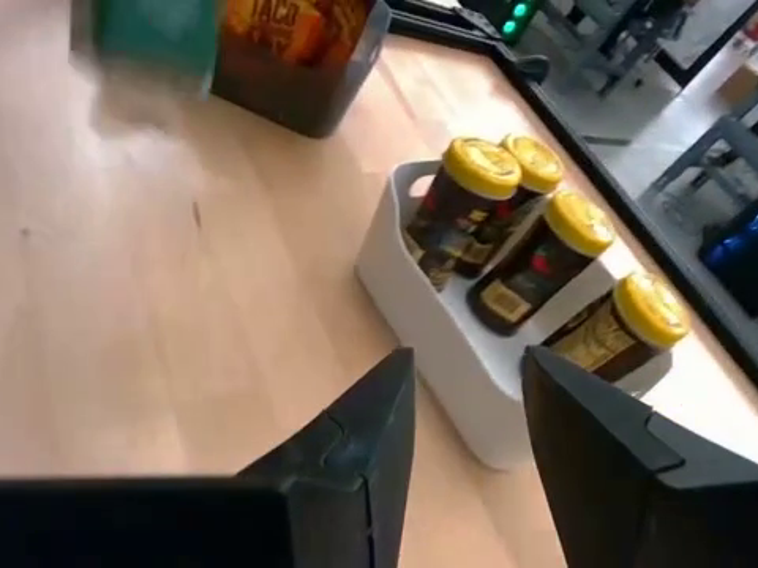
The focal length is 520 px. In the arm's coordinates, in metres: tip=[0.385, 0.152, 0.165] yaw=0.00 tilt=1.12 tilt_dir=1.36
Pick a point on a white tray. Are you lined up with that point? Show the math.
White tray: pixel (466, 357)
Spot straight below the gripper: (289, 558)
Error right in the image ≈ 0.073 m
Error up in the image ≈ 0.102 m
Image right, in the arm's axes = (cos(yaw), sin(yaw)) = (cos(0.00), sin(0.00)) = (1.000, 0.000)
Image up, in the arm's axes = (-sin(yaw), cos(yaw)) = (0.000, 1.000)
Move = error right · image right + error up · image up = 0.073 · (1.000, 0.000) + 0.102 · (0.000, 1.000) = (0.073, 0.102) m
Goal = tip + move = (0.385, 0.152) + (0.073, 0.102) = (0.458, 0.254) m
Distance to move = √(0.073² + 0.102²) = 0.125 m
Lined up (within 0.02 m)? 0.125 ≥ 0.02, so no
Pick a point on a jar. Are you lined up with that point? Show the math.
Jar: pixel (572, 235)
Spot straight below the gripper: (289, 558)
Error right in the image ≈ 0.120 m
Error up in the image ≈ 0.170 m
Image right, in the arm's axes = (cos(yaw), sin(yaw)) = (cos(0.00), sin(0.00)) = (1.000, 0.000)
Image up, in the arm's axes = (-sin(yaw), cos(yaw)) = (0.000, 1.000)
Move = error right · image right + error up · image up = 0.120 · (1.000, 0.000) + 0.170 · (0.000, 1.000) = (0.120, 0.170) m
Goal = tip + move = (0.385, 0.152) + (0.120, 0.170) = (0.505, 0.322) m
Distance to move = √(0.120² + 0.170²) = 0.208 m
Lined up (within 0.02 m)? 0.208 ≥ 0.02, so no
